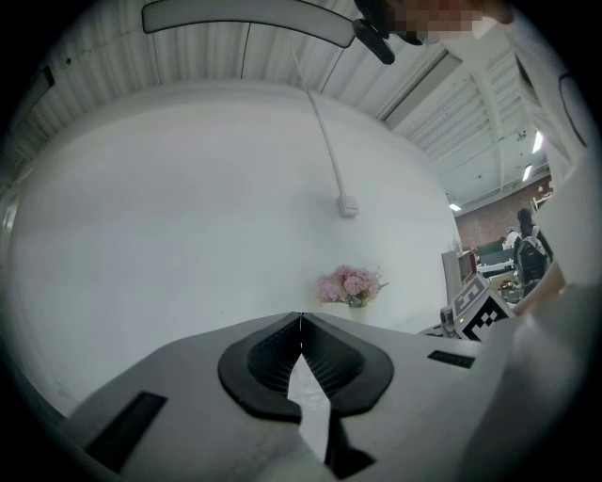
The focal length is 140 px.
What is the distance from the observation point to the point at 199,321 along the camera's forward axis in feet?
1.14

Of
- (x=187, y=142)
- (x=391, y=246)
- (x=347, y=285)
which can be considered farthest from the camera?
(x=391, y=246)

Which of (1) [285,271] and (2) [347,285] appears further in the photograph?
(1) [285,271]

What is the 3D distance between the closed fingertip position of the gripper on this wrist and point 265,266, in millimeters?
370

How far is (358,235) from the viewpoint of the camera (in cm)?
62.0

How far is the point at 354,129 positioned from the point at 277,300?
125.5 centimetres

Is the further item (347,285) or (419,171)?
(419,171)

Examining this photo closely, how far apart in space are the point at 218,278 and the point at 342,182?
0.68 metres

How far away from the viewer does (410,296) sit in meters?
0.66

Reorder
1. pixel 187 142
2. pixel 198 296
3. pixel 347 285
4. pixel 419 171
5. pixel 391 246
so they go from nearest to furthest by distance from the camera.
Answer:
pixel 347 285 < pixel 198 296 < pixel 187 142 < pixel 391 246 < pixel 419 171

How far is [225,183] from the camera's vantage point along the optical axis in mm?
482

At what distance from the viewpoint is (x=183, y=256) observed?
379mm

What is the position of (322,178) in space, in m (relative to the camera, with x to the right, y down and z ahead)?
(0.100, -0.298, 0.637)

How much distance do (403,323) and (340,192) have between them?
0.77 m

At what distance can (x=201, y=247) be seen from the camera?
40.5 cm

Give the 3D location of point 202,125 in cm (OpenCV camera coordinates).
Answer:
(-49.5, -58.2, 51.0)

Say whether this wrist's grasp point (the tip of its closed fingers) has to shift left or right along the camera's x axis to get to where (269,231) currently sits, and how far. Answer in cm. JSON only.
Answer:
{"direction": "left", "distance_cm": 11.9}

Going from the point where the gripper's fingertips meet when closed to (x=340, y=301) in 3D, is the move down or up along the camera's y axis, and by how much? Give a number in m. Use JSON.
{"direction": "down", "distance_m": 0.105}

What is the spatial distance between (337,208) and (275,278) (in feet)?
1.31

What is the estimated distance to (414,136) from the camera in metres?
1.39

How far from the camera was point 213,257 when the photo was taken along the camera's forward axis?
41.0cm

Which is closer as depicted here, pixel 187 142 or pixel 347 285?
pixel 347 285

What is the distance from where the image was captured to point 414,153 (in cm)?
128.2

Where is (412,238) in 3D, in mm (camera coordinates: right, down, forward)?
(715, -16, 777)

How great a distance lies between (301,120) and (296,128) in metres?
0.11

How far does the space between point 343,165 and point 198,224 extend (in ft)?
2.46

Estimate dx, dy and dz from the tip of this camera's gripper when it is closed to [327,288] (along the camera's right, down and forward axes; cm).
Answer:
(6.2, 7.1, 24.7)
